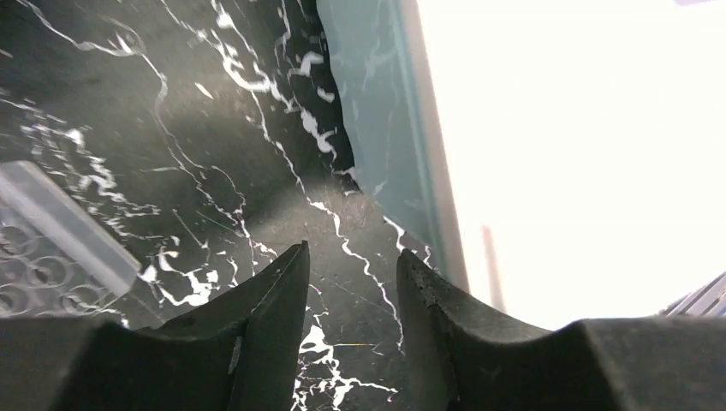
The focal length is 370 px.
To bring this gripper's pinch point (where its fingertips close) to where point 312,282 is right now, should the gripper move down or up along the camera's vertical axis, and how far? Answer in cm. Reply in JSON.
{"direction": "down", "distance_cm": 3.1}

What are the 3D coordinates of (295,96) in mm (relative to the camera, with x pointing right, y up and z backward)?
(-36, 67, -220)

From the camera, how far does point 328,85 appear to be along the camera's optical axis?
0.22 metres

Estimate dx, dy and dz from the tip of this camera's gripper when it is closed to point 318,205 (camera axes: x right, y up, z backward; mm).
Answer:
(-22, 20, -88)

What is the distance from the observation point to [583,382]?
34mm

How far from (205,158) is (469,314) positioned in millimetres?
177

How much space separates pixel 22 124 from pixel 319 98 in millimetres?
149

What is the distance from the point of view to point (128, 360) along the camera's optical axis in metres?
0.04

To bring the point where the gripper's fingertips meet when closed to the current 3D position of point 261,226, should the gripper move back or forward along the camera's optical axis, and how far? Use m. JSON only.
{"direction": "forward", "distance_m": 0.078}

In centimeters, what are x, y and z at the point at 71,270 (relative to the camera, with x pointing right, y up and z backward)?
(-13.0, -2.8, -16.7)

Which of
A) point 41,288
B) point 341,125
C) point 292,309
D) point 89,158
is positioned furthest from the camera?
point 341,125

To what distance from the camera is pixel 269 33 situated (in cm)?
20.8

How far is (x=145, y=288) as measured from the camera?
8.28 inches

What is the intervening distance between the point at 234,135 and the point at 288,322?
13.7cm

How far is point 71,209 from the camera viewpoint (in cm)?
18.2

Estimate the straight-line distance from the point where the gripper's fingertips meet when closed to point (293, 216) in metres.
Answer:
0.09

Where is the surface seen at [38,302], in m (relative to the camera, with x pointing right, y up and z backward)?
(-0.150, -0.044, -0.172)

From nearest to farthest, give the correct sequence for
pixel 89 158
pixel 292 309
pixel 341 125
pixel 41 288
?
pixel 292 309
pixel 41 288
pixel 89 158
pixel 341 125

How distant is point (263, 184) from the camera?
0.22m

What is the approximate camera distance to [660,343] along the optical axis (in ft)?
0.11

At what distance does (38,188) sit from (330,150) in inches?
5.82

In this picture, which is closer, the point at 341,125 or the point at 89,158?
the point at 89,158

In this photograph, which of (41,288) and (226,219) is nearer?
(41,288)

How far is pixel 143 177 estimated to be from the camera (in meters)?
0.20

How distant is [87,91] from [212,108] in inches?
2.32

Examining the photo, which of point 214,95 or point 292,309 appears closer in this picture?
point 292,309

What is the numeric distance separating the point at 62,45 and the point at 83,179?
6.5 cm
